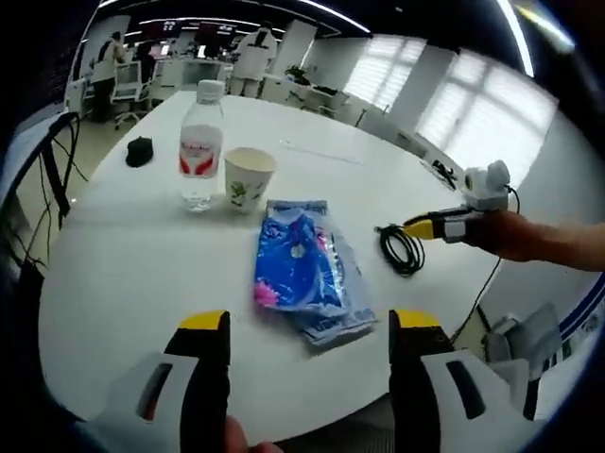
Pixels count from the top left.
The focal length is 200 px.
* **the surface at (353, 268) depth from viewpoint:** 11.2 in.
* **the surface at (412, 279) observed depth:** 13.1 in.
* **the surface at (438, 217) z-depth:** 10.5 in.
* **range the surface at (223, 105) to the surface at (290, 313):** 31.6 in.
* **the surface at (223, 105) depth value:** 25.6 in.
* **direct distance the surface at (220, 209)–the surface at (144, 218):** 4.8 in.
